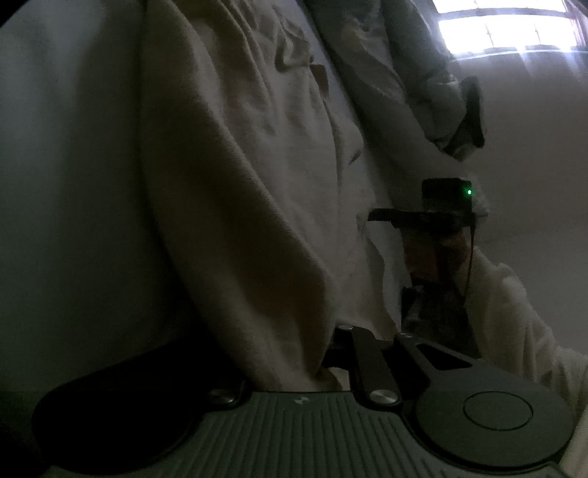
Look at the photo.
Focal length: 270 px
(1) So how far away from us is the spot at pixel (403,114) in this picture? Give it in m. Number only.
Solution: 0.644
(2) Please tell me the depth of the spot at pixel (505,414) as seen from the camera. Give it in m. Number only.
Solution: 0.044
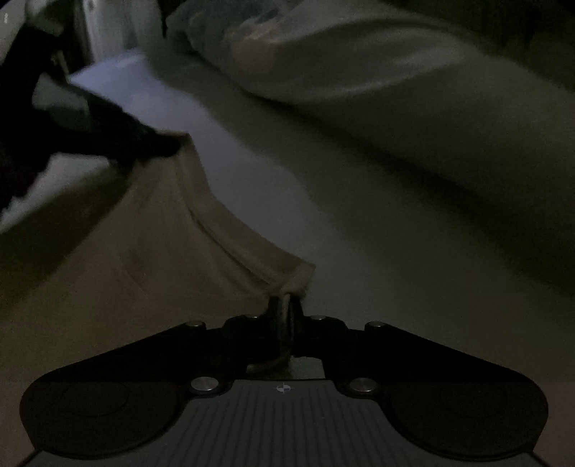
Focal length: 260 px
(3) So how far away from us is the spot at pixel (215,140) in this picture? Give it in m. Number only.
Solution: 0.218
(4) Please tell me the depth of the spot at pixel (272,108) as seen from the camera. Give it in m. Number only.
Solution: 0.252
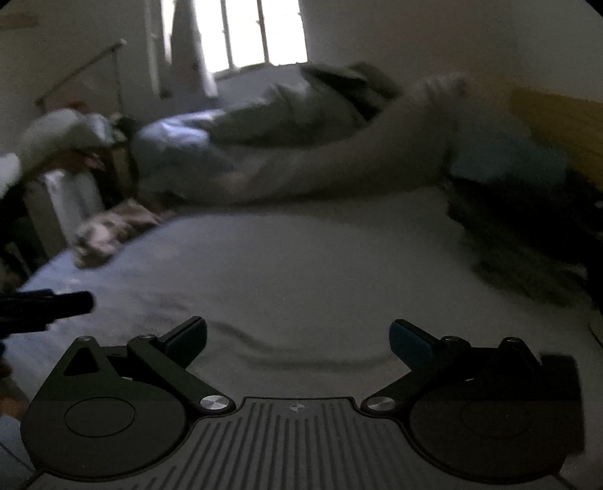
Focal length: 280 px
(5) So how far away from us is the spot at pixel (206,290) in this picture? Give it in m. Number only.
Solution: 0.511
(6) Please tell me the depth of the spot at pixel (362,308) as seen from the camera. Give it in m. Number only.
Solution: 0.421
